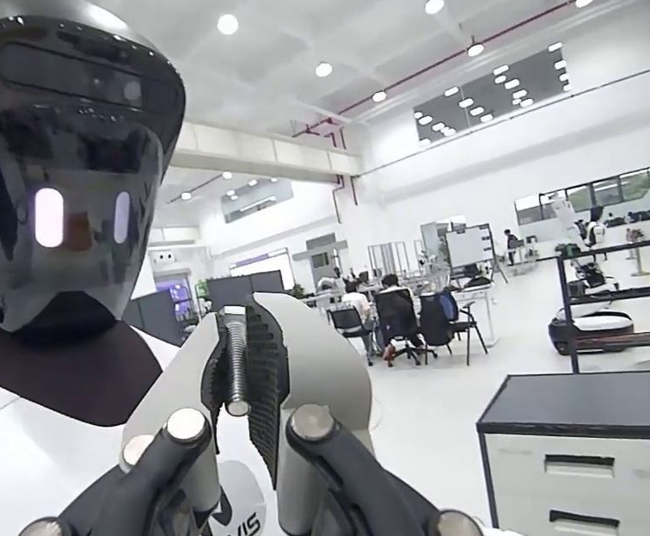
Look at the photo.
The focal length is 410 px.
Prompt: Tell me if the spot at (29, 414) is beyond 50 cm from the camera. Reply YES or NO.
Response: NO

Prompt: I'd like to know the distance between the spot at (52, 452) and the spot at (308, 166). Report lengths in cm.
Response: 760.9 cm

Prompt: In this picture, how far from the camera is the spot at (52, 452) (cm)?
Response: 21.7 cm

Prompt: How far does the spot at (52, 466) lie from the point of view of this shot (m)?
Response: 0.212 m

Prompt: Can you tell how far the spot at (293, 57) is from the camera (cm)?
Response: 581.1 cm

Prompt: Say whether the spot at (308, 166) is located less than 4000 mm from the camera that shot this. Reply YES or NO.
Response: NO

